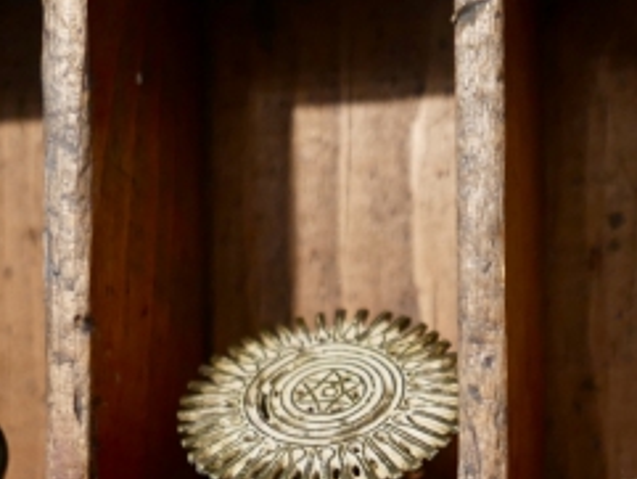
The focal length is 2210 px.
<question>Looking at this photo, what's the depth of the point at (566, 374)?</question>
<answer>36.2 cm from the camera.</answer>
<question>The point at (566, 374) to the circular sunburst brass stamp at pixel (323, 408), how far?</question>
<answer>4.6 cm</answer>
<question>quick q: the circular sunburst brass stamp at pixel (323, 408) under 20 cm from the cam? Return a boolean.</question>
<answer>False</answer>
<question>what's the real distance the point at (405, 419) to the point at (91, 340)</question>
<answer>Approximately 4.8 cm.</answer>
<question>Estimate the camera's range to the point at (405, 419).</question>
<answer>About 33.3 cm.</answer>
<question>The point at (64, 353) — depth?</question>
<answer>Somewhere near 31.6 cm.</answer>
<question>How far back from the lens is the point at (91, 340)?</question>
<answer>I'd say 31.8 cm.</answer>
